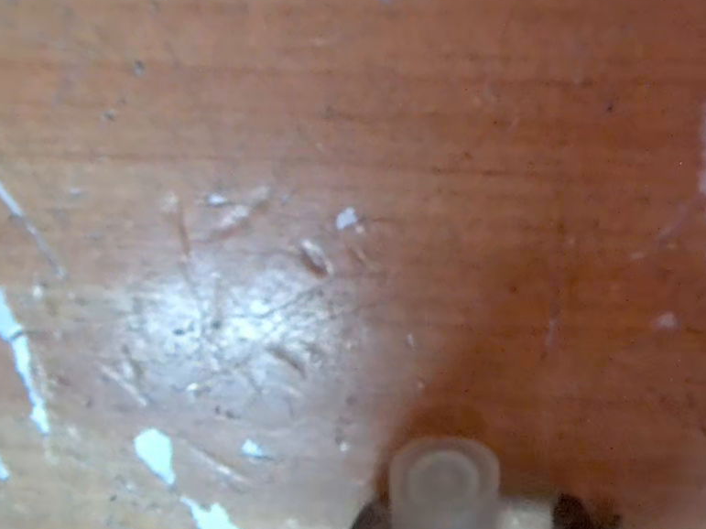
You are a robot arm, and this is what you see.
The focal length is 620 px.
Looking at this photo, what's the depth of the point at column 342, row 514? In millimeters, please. 105
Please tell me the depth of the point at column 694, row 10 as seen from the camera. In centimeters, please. 6.1
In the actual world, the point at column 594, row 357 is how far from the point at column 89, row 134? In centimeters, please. 7.3
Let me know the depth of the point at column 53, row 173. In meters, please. 0.089
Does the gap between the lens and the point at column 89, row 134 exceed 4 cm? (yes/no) yes
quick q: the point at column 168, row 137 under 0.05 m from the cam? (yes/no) no
